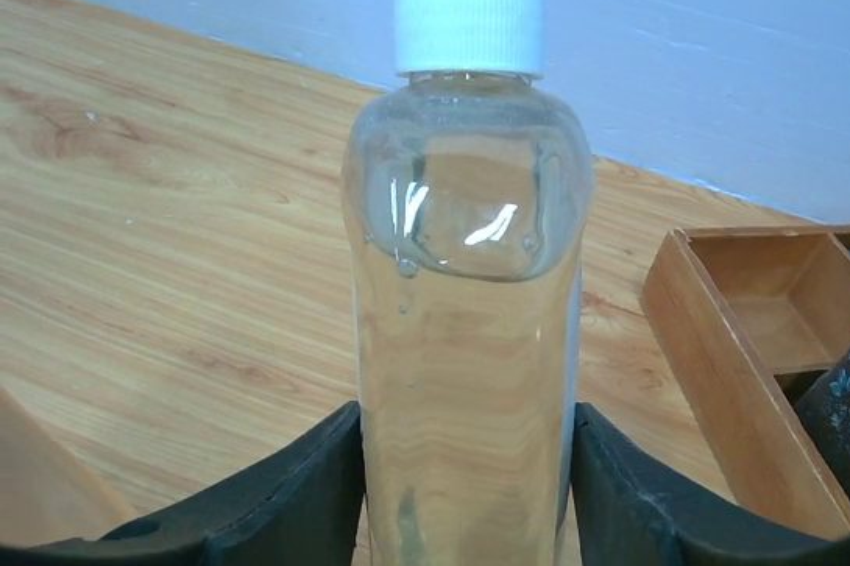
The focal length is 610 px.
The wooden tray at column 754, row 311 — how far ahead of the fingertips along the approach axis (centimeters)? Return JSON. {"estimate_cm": 14.1}
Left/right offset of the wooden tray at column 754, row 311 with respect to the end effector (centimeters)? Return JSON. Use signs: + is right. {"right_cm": 14.7}
